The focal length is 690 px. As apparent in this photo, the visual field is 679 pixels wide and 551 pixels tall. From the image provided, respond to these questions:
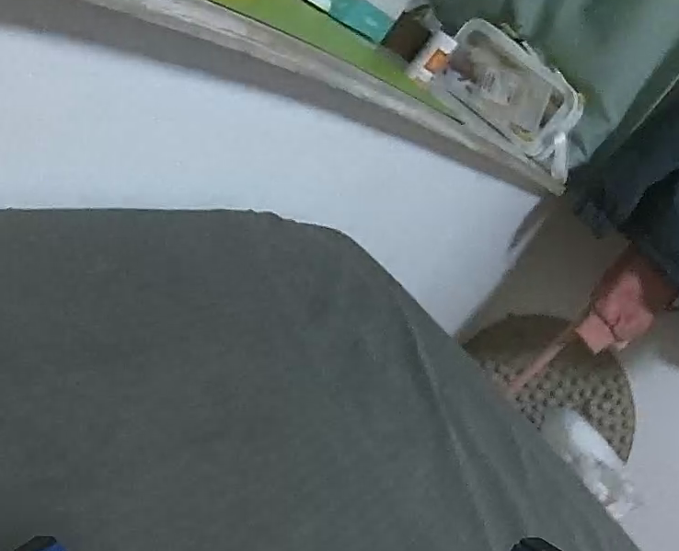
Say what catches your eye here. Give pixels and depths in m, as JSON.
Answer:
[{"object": "bare sheet", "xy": [101, 384], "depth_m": 0.296}, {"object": "woven basket", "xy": [570, 384], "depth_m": 1.560}]

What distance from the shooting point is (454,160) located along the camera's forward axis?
0.88m

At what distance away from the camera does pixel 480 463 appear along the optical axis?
484 millimetres

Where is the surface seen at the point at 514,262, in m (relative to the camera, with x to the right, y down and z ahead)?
(0.408, -0.036, 1.581)

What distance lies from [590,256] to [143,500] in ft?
4.60

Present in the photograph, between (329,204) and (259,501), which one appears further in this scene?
(329,204)

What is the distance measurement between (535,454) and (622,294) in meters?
0.83

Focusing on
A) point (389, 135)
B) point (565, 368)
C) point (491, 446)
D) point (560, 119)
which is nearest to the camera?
point (491, 446)

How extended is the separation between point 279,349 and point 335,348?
0.06m

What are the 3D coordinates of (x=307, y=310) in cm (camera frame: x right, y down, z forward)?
(-2.3, 2.5, 49.7)

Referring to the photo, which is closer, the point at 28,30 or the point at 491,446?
the point at 28,30

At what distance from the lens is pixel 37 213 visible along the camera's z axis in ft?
1.22

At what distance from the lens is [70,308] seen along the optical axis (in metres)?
0.32

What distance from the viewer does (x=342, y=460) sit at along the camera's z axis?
0.38 metres

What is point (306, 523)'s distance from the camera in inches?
12.32

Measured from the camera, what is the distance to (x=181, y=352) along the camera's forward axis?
14.00 inches

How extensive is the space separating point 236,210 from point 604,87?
87.0 cm

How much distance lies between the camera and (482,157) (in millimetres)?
938
